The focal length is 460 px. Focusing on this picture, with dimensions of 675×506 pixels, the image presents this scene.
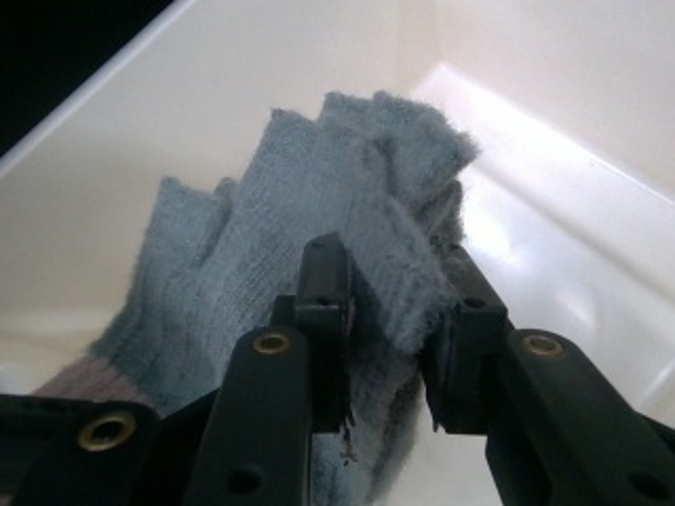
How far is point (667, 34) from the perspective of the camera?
17.0cm

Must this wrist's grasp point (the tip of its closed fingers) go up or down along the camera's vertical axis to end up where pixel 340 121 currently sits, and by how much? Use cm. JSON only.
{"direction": "up", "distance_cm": 3.9}

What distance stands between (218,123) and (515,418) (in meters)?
0.181

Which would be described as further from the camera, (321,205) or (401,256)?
(321,205)

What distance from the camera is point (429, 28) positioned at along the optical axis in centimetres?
26.1

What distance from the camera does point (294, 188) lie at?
118 millimetres

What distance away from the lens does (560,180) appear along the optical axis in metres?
0.248

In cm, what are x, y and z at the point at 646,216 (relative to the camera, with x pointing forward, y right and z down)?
(22.9, 15.5, -1.9)

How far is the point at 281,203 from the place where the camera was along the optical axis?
0.119m

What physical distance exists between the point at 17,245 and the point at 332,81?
16.2 cm

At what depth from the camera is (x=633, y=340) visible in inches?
8.37

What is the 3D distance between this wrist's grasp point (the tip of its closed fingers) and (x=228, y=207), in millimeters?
48

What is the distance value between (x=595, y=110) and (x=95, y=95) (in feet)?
0.736

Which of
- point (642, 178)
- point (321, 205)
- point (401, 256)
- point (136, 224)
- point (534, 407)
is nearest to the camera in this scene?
point (534, 407)

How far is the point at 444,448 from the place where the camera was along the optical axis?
0.216m

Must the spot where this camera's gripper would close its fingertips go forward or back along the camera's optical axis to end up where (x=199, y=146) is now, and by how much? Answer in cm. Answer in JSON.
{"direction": "forward", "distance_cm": 9.5}

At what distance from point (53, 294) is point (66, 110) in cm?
8.8

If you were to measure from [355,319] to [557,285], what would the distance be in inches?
6.95

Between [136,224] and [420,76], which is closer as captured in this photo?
[136,224]

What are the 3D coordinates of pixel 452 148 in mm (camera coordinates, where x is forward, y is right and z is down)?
(96, 24, -22)

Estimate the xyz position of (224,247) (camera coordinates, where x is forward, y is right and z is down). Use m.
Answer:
(0.129, -0.032, -0.001)

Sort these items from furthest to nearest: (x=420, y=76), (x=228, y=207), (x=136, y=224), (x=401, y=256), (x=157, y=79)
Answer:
(x=420, y=76)
(x=136, y=224)
(x=157, y=79)
(x=228, y=207)
(x=401, y=256)

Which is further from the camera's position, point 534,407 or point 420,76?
point 420,76

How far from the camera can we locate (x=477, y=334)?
74 mm

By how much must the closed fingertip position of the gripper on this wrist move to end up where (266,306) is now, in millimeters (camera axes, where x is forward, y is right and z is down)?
(2, -26, 7)

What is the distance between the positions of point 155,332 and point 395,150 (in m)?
0.085

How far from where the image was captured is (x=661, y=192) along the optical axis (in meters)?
0.230
